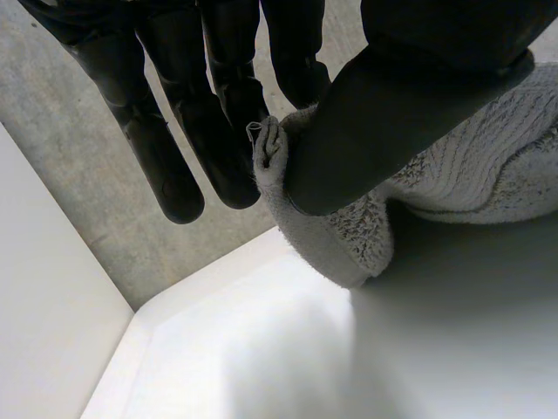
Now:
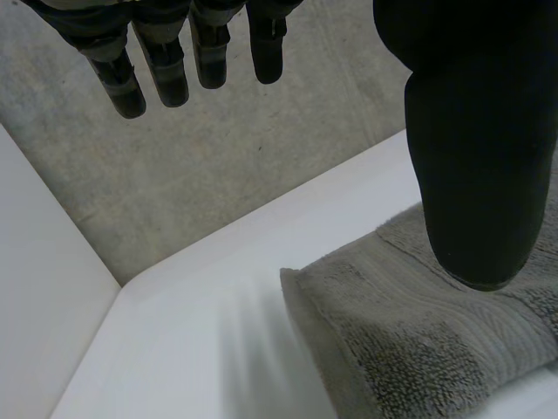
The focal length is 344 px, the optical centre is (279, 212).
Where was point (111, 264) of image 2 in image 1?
[123, 287]
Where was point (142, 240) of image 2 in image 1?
[156, 261]
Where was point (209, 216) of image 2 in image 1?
[226, 234]
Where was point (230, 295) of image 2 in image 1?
[259, 312]
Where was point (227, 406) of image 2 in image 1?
out of view
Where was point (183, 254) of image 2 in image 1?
[200, 274]
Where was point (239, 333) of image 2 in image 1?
[275, 352]
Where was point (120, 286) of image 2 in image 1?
[134, 311]
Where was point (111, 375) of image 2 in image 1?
[129, 405]
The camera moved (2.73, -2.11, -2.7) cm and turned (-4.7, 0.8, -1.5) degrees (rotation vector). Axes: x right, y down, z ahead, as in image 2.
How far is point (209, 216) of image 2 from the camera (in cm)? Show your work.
Same point in image 1: (226, 234)
Lens distortion: small
Without the rotation = (226, 234) rotated by (4.7, -0.8, 1.5) degrees = (221, 204)
Shift in x = 221 - 209 = 12 px
Pixels from centre = 221 - 279 = -58 px
Depth = (focal length * move right - pixels from centre * move ahead) / shift = (344 * 2.73 - (-58) * (-2.7)) / 12 = (939.12 - 156.6) / 12 = 782.52 / 12 = 65.2 cm
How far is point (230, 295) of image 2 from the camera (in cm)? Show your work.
Same point in image 1: (259, 312)
Lens distortion: small
Without the rotation = (259, 312) rotated by (4.7, -0.8, 1.5) degrees = (252, 282)
Shift in x = 252 - 230 = 22 px
Pixels from centre = 252 - 279 = -27 px
Depth = (focal length * move right - pixels from centre * move ahead) / shift = (344 * 2.73 - (-27) * (-2.7)) / 22 = (939.12 - 72.9) / 22 = 866.22 / 22 = 39.4 cm
